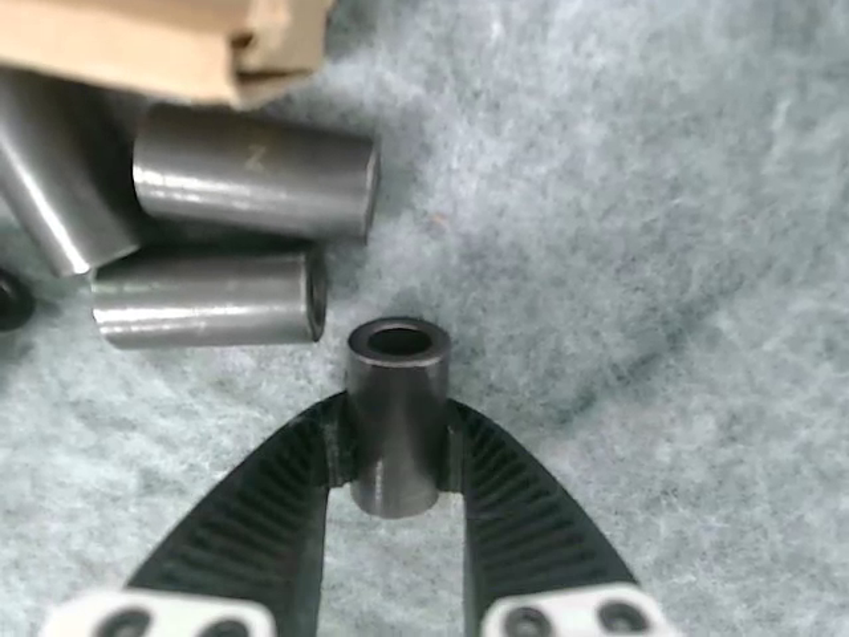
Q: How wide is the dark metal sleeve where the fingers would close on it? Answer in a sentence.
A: I'd put it at 18 millimeters.
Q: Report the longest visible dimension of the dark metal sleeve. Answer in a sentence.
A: I'd guess 38 millimeters.
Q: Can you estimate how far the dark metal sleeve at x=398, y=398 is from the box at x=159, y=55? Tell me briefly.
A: About 62 millimeters, straight-line.
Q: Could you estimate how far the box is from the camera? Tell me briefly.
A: 56 millimeters or so.
